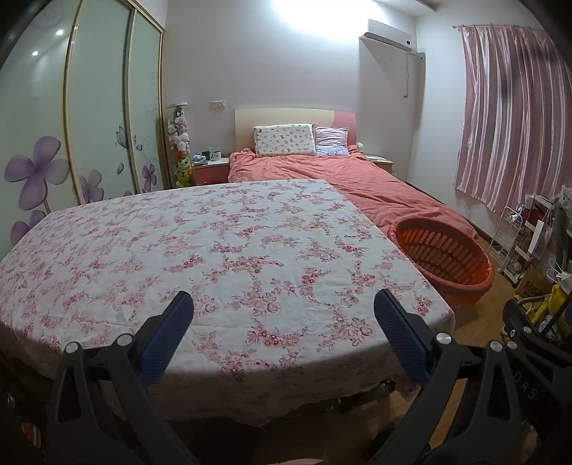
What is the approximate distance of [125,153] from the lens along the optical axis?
1356 millimetres

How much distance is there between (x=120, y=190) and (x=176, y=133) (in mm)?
1040

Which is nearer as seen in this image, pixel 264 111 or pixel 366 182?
pixel 366 182

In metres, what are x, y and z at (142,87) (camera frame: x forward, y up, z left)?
(1.403, 1.388, 1.361)

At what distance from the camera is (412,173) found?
9.497 feet

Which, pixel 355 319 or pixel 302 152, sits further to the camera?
pixel 302 152

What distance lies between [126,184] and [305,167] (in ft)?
5.117

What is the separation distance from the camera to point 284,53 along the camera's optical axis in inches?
75.63

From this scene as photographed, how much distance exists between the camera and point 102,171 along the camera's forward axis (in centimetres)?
105.4

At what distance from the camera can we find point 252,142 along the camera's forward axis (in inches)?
91.08

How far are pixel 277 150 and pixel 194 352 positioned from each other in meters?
2.254

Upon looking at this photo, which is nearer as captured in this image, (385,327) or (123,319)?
(385,327)

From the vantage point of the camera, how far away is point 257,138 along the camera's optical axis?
85.91 inches

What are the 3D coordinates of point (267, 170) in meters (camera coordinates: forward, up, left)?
(1.730, 0.508, 0.144)

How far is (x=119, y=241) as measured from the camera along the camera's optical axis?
35.8 cm

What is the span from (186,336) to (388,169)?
286.5 cm

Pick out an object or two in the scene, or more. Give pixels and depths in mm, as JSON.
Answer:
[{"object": "tabletop", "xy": [200, 250], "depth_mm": 344}]

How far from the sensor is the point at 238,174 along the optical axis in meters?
1.741
